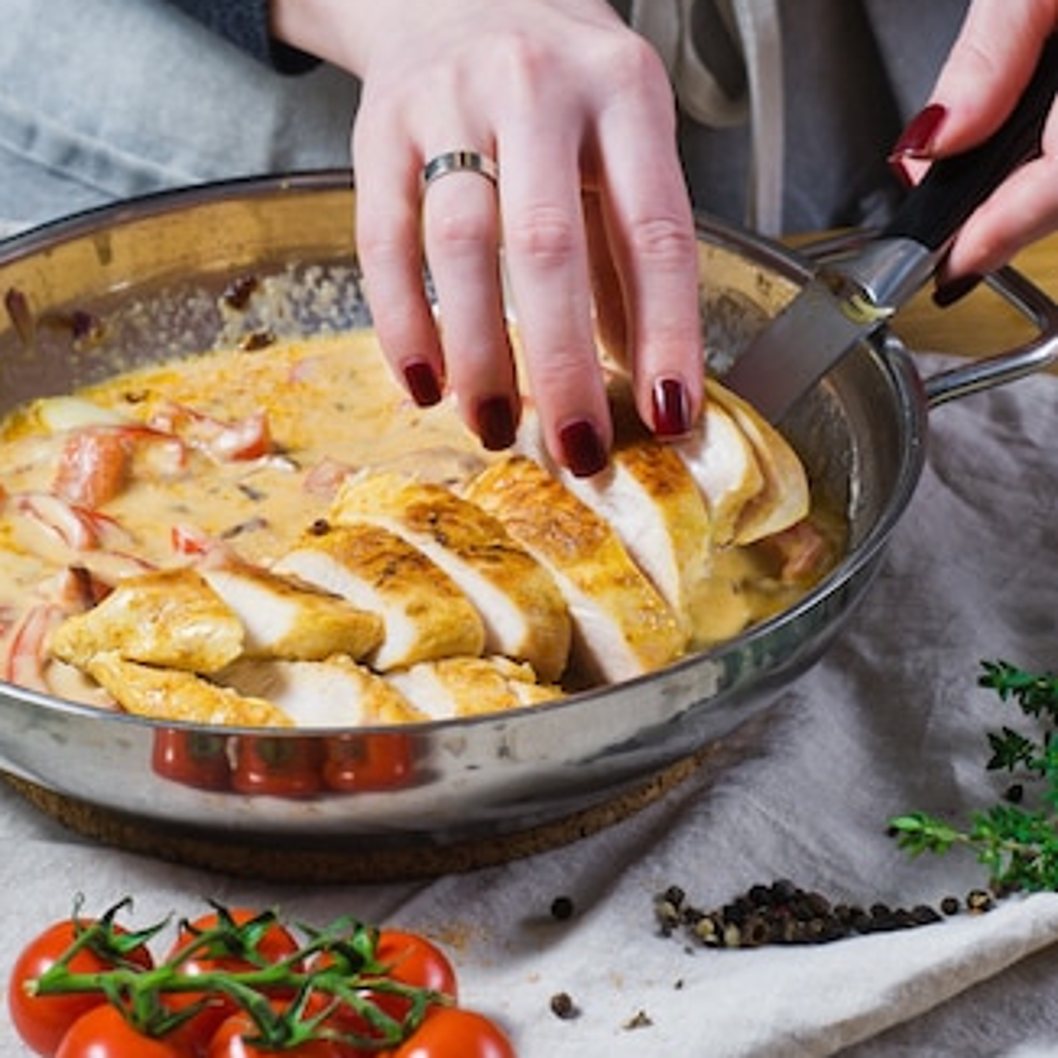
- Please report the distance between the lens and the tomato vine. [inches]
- Roughly 35.3 inches.
